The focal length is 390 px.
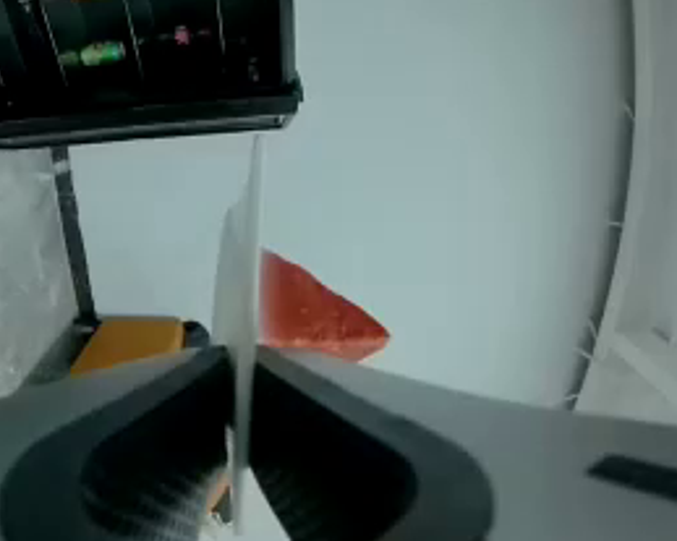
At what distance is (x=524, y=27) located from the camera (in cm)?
138.5

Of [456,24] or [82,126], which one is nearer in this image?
[82,126]

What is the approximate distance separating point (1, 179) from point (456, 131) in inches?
68.10

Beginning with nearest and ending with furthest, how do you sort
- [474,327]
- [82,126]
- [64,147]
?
[82,126] → [64,147] → [474,327]

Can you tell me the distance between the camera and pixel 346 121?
4.711 feet

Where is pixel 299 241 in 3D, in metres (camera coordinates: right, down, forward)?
(-0.157, -0.114, 1.629)

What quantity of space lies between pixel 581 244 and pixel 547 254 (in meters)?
0.195

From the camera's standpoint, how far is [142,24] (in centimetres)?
82.1

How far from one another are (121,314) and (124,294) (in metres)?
0.116

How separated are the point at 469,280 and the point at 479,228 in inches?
9.58

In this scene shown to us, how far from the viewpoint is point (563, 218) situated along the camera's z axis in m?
1.778

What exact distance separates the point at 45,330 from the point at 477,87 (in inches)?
79.12

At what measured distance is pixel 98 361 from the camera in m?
1.480

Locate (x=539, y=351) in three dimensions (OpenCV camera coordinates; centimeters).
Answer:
(103.1, 44.2, 207.9)

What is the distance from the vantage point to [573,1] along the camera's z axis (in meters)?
1.365

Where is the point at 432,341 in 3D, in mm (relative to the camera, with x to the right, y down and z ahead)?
(438, 333, 1935)

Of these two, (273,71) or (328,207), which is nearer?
(273,71)

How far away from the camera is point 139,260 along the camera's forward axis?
1.564 meters

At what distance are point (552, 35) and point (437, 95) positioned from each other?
0.585 metres

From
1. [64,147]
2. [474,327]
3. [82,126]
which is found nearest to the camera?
[82,126]

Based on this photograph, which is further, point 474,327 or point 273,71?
point 474,327

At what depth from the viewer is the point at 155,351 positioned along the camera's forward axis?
5.119 ft

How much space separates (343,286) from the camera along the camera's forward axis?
174.5 centimetres
